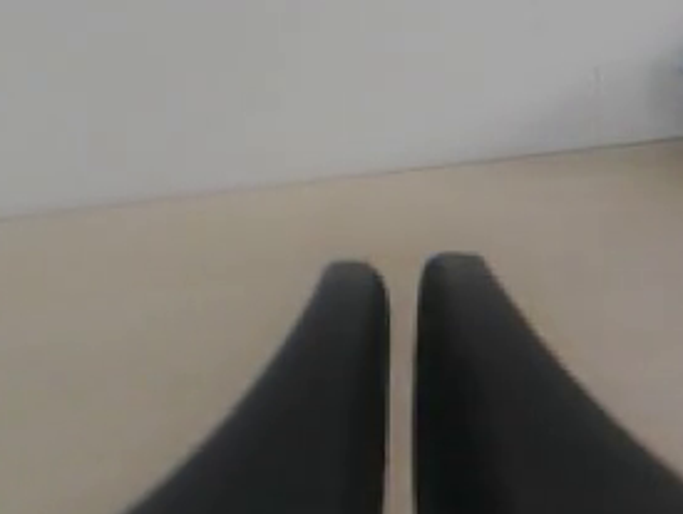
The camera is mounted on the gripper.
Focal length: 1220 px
### I'd like to know the distance between the surface at (x=13, y=152) and the surface at (x=284, y=269).
[A] 19.7 cm
[B] 4.7 cm
[C] 9.6 cm
[D] 2.3 cm
A

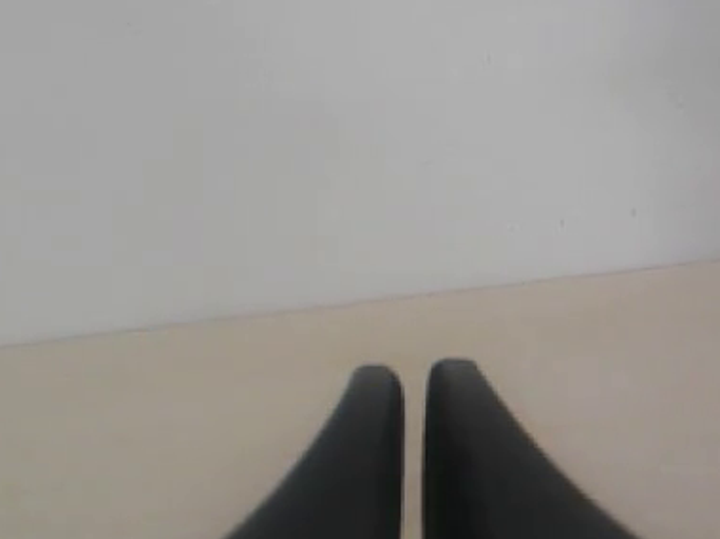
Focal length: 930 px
### I'd like to know the distance between the surface at (x=713, y=164) and the surface at (x=215, y=450).
[A] 87.1 cm
[B] 190.7 cm
[C] 39.8 cm
C

